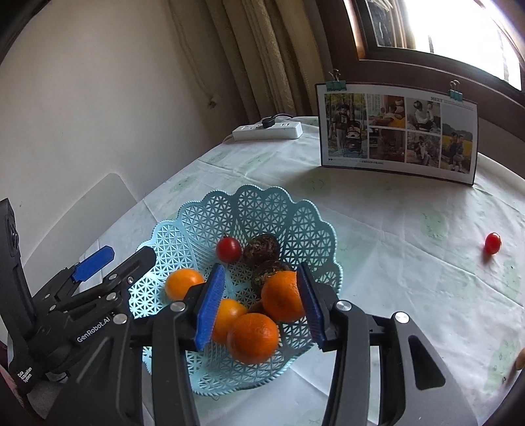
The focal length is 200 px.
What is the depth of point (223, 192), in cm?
24.3
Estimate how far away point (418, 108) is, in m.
0.20
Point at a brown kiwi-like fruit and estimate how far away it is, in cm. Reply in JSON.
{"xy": [263, 247], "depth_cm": 20.0}
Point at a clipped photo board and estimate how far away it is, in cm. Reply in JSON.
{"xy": [380, 127], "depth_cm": 25.2}
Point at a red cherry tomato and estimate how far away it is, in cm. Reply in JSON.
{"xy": [228, 250], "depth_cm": 21.8}
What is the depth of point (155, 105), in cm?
59.4
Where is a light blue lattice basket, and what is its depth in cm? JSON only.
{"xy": [184, 242], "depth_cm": 24.0}
